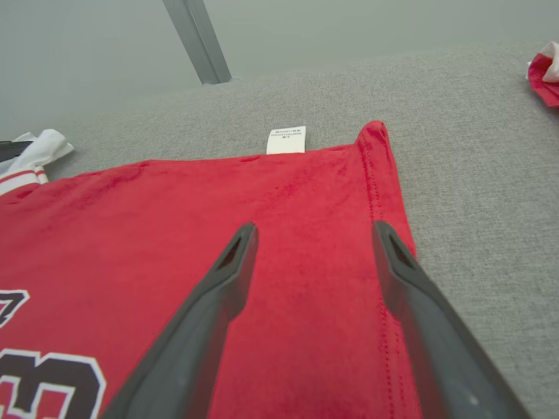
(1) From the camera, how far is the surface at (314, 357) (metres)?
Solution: 0.119
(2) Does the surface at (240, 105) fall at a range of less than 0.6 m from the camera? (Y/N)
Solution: Y
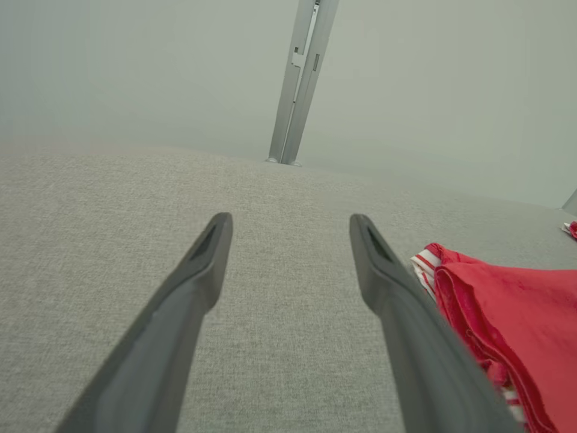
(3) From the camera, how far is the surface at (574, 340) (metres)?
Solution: 0.234
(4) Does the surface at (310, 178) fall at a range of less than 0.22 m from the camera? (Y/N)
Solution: N
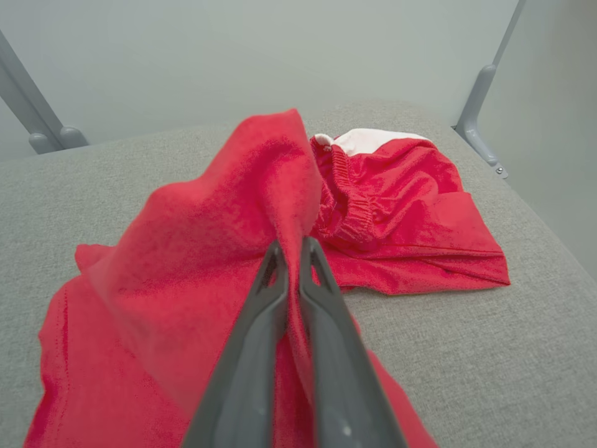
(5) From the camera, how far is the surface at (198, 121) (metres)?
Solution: 0.657
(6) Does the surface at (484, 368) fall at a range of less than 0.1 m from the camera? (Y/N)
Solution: N
